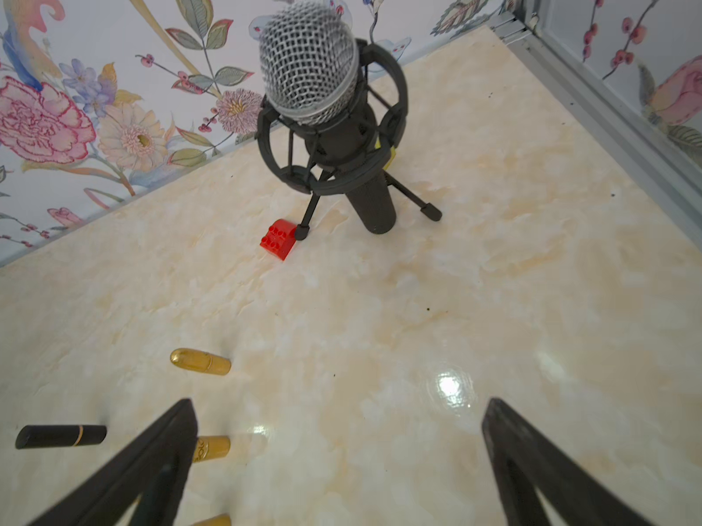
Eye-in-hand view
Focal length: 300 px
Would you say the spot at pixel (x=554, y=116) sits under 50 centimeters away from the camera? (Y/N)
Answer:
Y
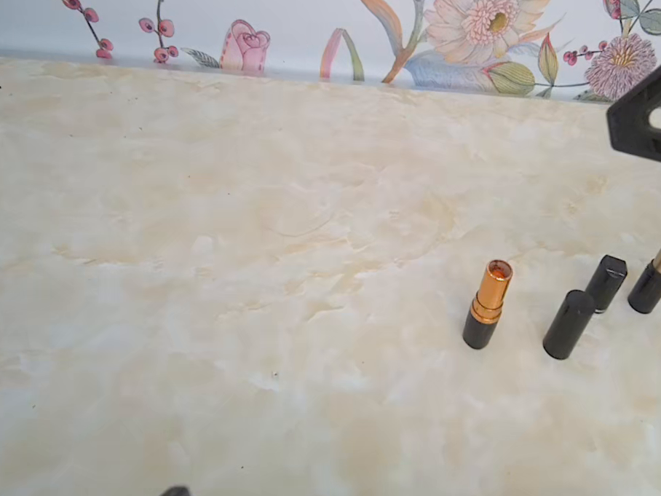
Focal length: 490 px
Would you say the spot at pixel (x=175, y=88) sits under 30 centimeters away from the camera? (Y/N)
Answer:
N
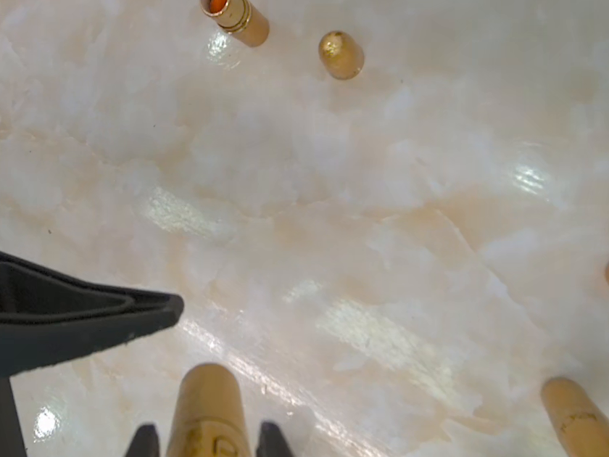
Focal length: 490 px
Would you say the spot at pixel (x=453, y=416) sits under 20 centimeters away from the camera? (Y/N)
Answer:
N
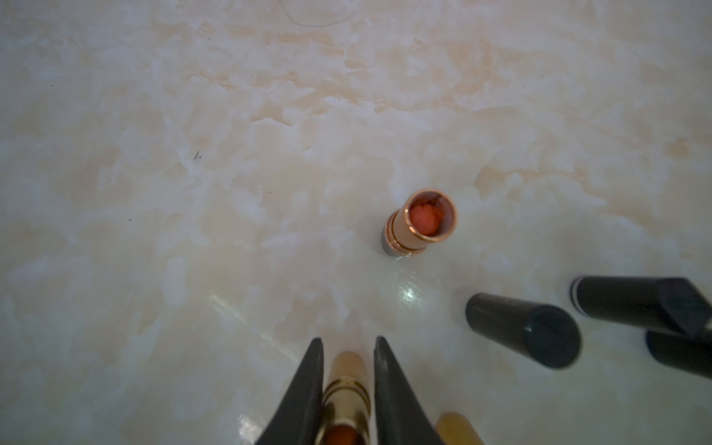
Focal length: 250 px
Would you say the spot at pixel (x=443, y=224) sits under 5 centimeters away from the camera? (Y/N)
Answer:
N
